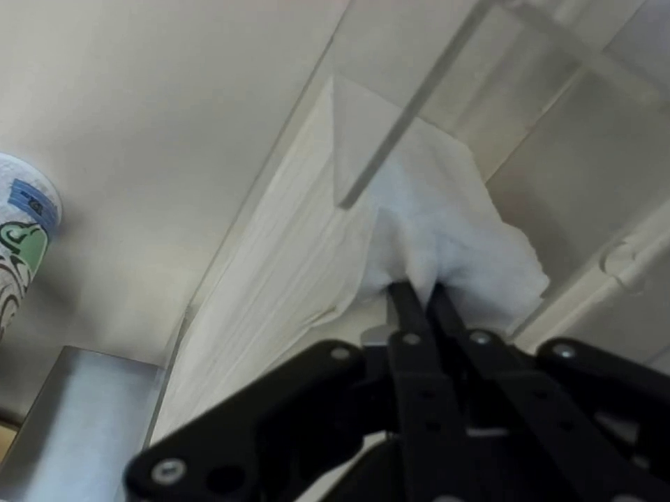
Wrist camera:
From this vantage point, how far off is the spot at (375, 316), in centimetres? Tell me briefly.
16.1 centimeters.
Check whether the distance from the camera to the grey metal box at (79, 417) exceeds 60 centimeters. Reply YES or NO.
NO
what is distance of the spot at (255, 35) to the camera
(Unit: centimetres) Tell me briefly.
The depth is 23.6 centimeters.
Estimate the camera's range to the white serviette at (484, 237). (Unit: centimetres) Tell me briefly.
Close to 17.2 centimeters.
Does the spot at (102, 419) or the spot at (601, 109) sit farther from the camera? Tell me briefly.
The spot at (102, 419) is further.
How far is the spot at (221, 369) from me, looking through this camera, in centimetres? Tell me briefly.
Looks like 20.2 centimeters.
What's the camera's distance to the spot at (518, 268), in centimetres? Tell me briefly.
Depth: 17.0 centimeters.
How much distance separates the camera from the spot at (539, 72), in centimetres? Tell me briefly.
24.8 centimeters.
